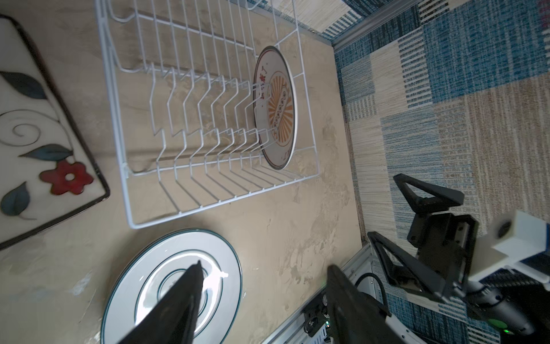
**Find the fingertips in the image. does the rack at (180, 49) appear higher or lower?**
higher

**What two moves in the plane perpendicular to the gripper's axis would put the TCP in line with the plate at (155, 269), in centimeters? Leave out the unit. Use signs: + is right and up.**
[-16.4, -16.7]

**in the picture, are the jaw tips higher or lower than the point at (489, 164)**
lower

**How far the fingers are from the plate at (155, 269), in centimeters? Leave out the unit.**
26.7

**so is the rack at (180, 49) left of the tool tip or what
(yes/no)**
yes

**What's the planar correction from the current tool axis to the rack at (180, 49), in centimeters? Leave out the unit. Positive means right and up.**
[-15.7, 10.9]

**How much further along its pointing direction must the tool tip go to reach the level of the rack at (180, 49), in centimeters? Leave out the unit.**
34.4

